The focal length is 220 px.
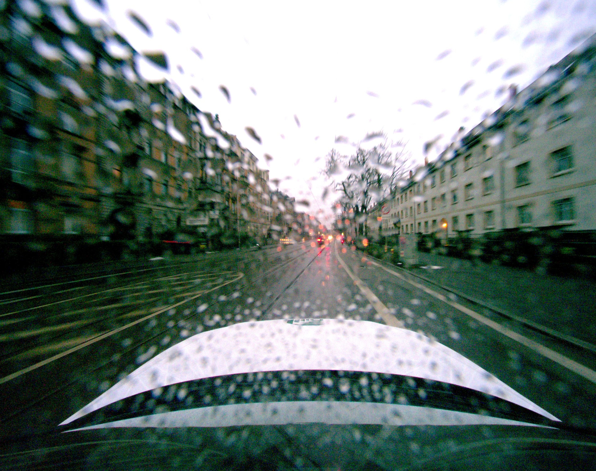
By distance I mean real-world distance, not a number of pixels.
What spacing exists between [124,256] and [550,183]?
27.1m

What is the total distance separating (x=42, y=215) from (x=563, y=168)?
32456 millimetres

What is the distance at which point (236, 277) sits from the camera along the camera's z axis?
842cm

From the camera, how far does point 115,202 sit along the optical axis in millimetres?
18977

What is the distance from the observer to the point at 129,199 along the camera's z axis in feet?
63.7

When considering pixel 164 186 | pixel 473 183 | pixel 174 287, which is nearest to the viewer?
pixel 174 287

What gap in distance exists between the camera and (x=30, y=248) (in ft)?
34.4

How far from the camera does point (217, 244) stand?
78.6 feet

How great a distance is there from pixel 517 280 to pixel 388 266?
501 cm

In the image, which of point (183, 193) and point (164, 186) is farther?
point (183, 193)

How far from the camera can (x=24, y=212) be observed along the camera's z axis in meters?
13.7

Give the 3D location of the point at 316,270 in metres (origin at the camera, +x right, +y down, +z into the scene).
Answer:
(0.65, 1.58, 9.87)

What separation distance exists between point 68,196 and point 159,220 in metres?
8.29

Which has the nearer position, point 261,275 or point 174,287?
point 174,287

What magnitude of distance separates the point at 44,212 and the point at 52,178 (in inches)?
89.0

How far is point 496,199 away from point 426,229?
15046 mm

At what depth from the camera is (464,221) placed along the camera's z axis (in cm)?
2345

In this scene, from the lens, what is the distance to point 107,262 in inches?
509

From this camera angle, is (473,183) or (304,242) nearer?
(473,183)

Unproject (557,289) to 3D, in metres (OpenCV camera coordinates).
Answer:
(6.48, 1.38, 5.66)

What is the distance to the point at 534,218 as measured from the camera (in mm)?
15195

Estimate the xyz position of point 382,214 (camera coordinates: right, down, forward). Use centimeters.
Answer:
(543, -133, 1515)

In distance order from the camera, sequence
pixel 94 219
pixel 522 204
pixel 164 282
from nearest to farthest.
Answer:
pixel 164 282
pixel 522 204
pixel 94 219
